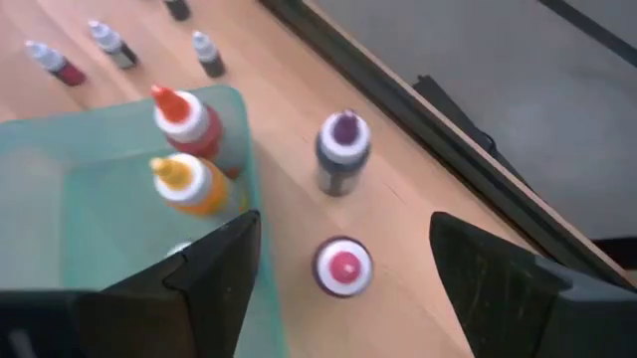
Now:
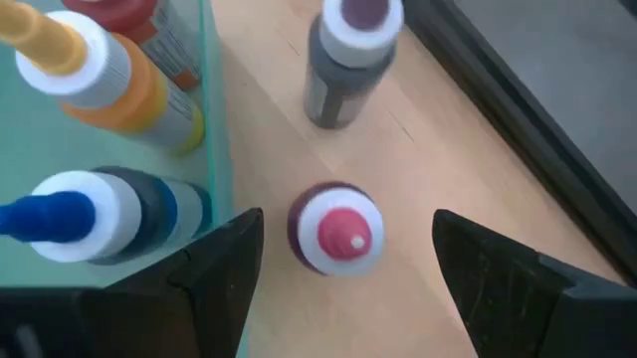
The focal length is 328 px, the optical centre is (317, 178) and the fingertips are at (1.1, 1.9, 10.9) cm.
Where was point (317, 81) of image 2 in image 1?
[323, 170]
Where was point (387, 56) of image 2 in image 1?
[364, 155]
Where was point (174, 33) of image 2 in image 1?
[228, 146]
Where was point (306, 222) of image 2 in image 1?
[325, 263]
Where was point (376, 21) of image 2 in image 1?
[353, 139]
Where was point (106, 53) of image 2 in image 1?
[201, 173]
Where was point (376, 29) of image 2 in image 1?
[353, 143]
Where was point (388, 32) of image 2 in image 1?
[361, 144]
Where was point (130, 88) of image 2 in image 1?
[211, 189]
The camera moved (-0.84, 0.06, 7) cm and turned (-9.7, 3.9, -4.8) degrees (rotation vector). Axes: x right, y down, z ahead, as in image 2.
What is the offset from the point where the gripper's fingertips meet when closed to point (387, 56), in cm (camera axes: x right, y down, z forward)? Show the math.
In image 1: (364, 155)
Lens distortion: small
With the camera's turn undone = (364, 155) rotated by (9.7, -3.9, 4.8) degrees = (346, 102)
Parallax in y = 102 − 56 = 46 px
Pixels from centre = 102 − 178 = -76 px
Depth = (focal length × move down − pixels from centre × move ahead) ÷ parallax = (328 × 0.06 − (-76) × 7) ÷ 46 = (19.68 − (-532)) ÷ 46 = 551.68 ÷ 46 = 12.0 cm
Right of the camera = (x − centre x) × depth ÷ focal length = (387 − 317) × 12.0 ÷ 328 = 2.6 cm
Down from the camera = (y − centre y) × depth ÷ focal length = (56 − 178) × 12.0 ÷ 328 = -4.5 cm
From the fingertips = (right, down, depth) − fingertips = (2.6, -4.5, 12.0) − (1.1, 1.9, 10.9) = (1.5, -6.4, 1.1) cm
Is that point where the fingertips would close? no
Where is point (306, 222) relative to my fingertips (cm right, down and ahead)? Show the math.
In image 1: (325, 263)
Lens distortion: small
With the camera's turn undone = (325, 263) rotated by (9.7, -3.9, 4.8) degrees = (298, 205)
Parallax in y = 205 − 222 = -17 px
Pixels from centre = 205 − 178 = 27 px
Depth = (focal length × move down − pixels from centre × move ahead) ÷ parallax = (328 × 0.06 − 27 × 7) ÷ (-17) = (19.68 − 189) ÷ (-17) = -169.32 ÷ (-17) = 10.0 cm
Right of the camera = (x − centre x) × depth ÷ focal length = (306 − 317) × 10.0 ÷ 328 = -0.3 cm
Down from the camera = (y − centre y) × depth ÷ focal length = (222 − 178) × 10.0 ÷ 328 = 1.3 cm
From the fingertips = (right, down, depth) − fingertips = (-0.3, 1.3, 10.0) − (1.1, 1.9, 10.9) = (-1.4, -0.6, -0.9) cm
Is that point where the fingertips would close? yes
